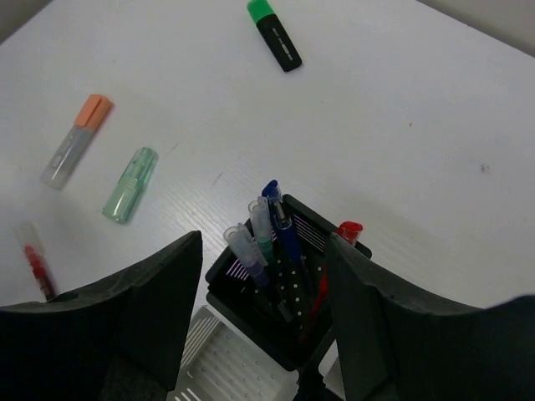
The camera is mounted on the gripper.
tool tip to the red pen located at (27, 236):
0.326 metres
